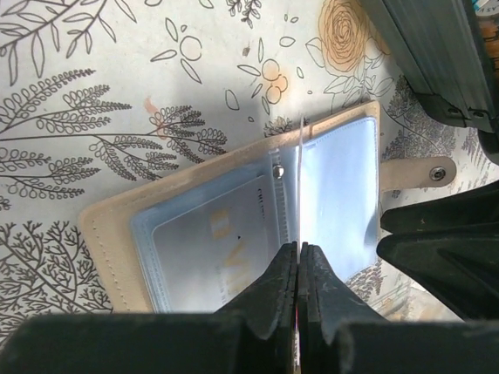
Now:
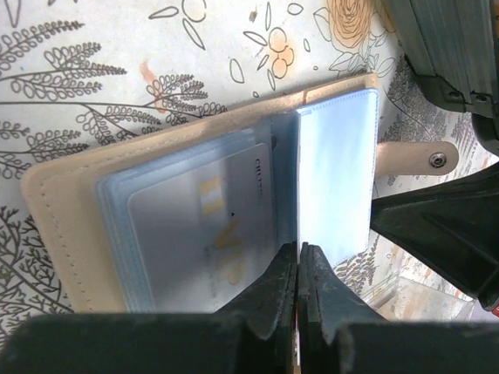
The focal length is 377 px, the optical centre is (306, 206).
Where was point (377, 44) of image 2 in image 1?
[373, 66]
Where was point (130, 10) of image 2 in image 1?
[134, 55]
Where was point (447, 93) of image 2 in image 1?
[446, 110]
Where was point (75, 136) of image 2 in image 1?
[88, 162]
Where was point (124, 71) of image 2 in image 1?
[129, 107]
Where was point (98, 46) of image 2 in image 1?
[107, 87]
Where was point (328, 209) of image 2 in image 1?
[326, 222]
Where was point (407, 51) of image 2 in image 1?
[404, 72]
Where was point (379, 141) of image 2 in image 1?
[381, 159]
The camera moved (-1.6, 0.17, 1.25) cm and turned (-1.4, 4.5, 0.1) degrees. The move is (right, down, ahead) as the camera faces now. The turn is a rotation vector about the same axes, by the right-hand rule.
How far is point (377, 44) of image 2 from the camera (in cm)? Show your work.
In image 1: (373, 66)
Lens distortion: small
Without the rotation = (373, 66) rotated by (1.4, -4.5, -0.1) degrees = (343, 57)
Parallax in x = 343 - 377 = -34 px
Pixels from centre = 343 - 306 = 37 px
Depth = (focal length × move right - pixels from centre × move ahead) / parallax = (377 × (-1.6) - 37 × 1.25) / (-34) = (-603.2 - 46.25) / (-34) = -649.45 / (-34) = 19.1 cm
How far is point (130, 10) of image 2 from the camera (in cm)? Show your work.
In image 1: (134, 55)
Lens distortion: small
Without the rotation = (134, 55) rotated by (1.4, -4.5, -0.1) degrees = (94, 38)
Parallax in x = 94 - 130 = -36 px
Pixels from centre = 94 - 306 = -212 px
Depth = (focal length × move right - pixels from centre × move ahead) / parallax = (377 × (-1.6) - (-212) × 1.25) / (-36) = (-603.2 - (-265)) / (-36) = -338.2 / (-36) = 9.4 cm
